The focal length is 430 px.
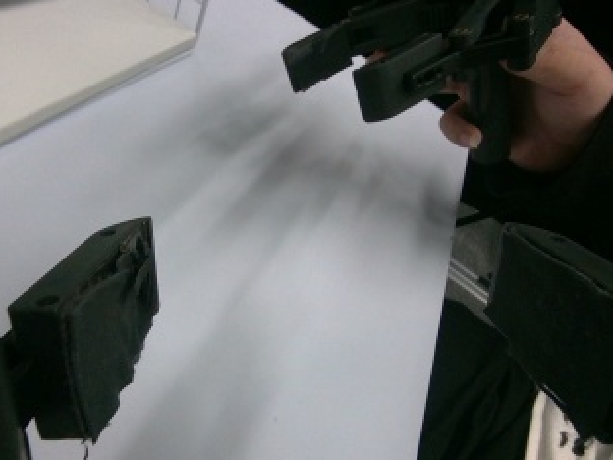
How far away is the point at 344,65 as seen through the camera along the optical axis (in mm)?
245

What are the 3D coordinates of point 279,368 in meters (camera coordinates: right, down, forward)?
(-0.013, 0.066, 0.201)

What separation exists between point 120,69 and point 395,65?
0.180 meters

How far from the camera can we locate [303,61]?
0.227m

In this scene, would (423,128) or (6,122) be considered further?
(423,128)

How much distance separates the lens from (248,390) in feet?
0.616

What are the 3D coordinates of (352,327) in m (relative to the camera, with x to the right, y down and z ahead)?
(0.025, 0.054, 0.237)

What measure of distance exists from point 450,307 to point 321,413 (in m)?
0.191

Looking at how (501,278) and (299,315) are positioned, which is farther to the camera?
(299,315)

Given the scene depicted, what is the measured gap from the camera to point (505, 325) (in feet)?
0.293

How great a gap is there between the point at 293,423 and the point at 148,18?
0.294 meters

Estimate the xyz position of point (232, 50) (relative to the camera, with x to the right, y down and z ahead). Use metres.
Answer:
(-0.064, -0.155, 0.364)

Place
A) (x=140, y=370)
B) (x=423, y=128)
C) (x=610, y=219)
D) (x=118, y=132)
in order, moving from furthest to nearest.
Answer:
(x=423, y=128)
(x=610, y=219)
(x=118, y=132)
(x=140, y=370)

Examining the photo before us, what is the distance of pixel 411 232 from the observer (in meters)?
0.315

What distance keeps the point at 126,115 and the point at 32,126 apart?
0.186 feet

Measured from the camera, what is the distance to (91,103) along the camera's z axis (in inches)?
9.91

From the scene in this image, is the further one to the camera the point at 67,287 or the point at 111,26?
the point at 111,26

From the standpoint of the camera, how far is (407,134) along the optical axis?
1.350 feet

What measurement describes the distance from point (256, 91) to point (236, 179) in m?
0.109

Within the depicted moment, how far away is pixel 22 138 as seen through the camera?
0.702 ft

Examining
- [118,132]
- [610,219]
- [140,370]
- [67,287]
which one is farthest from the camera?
[610,219]

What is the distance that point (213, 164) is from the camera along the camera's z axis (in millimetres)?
267

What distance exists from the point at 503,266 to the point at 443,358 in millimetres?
248
